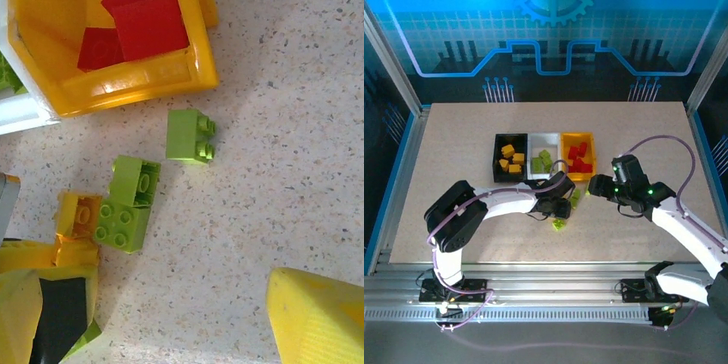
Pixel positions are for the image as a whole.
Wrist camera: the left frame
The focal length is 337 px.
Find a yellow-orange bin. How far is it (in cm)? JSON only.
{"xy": [202, 47], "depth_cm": 18.9}
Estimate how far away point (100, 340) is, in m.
0.254
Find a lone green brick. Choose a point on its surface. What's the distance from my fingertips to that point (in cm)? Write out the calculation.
Where the fingertips would meet: pixel (153, 286), depth ≈ 9.3 cm
Lone green brick: pixel (190, 134), depth ≈ 20.6 cm
Forward = object depth - fingertip depth = 20.6 - 9.3 = 11.3 cm
Right of the fingertips ≈ 2.4 cm
Down from the fingertips ≈ -5.1 cm
Distance = √(forward² + right² + down²) = √(11.3² + 2.4² + (-5.1)²) = 12.6 cm
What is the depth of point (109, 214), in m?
0.234
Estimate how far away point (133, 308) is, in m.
0.245
